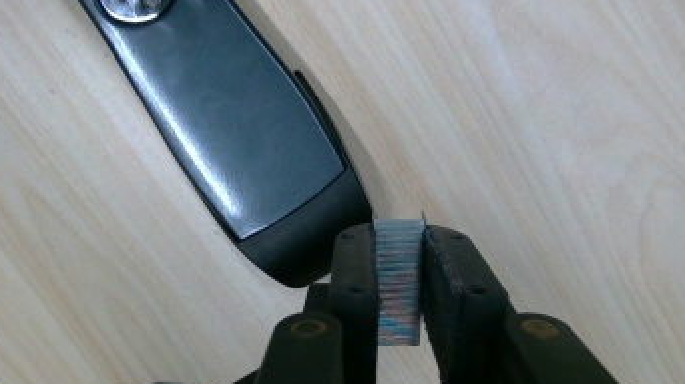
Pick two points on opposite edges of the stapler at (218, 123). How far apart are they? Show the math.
Physical size: about 4.8 cm
Opposite edges: (173, 153), (297, 73)
Size in the image = sqrt((297 - 173)^2 + (153 - 73)^2) = 148 px
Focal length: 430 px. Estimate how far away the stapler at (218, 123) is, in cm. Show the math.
Depth = focal length * physical size / size in the image = 430 * 4.8 / 148 = 13.9 cm
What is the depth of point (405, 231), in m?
0.10
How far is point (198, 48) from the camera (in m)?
0.13
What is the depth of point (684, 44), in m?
0.15
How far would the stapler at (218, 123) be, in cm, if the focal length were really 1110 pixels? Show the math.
Depth = focal length * physical size / size in the image = 1110 * 4.8 / 148 = 36.0 cm
